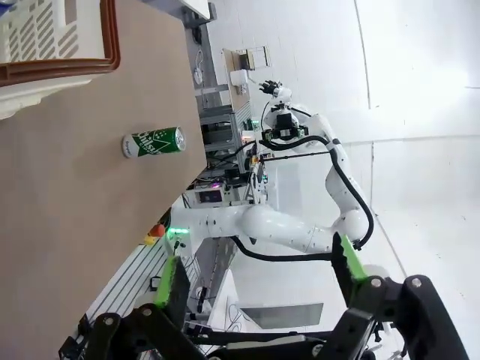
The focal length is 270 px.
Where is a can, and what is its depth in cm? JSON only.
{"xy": [154, 143], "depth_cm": 53.1}
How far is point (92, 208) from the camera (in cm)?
44.3
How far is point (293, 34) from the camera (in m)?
3.468
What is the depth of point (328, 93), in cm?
376.1
